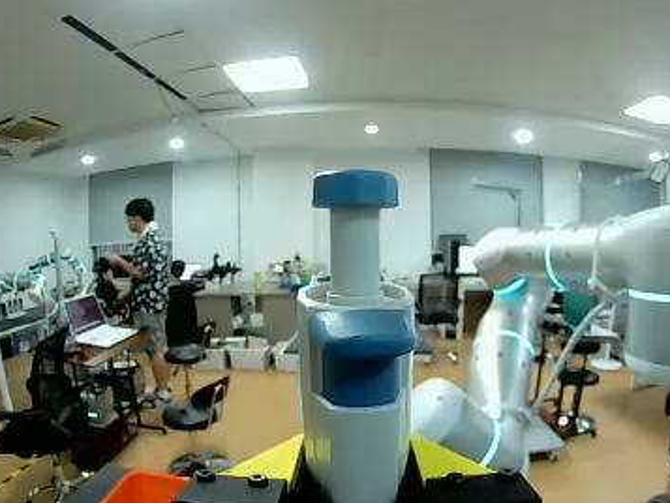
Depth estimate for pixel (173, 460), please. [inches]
Approximately 79 in.

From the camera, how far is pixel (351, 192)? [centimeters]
Approximately 7 cm.

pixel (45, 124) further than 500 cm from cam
No.

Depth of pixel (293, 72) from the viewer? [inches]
Approximately 116 in.

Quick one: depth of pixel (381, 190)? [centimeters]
Approximately 8 cm.

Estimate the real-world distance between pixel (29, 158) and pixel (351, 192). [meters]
Approximately 5.40 m.

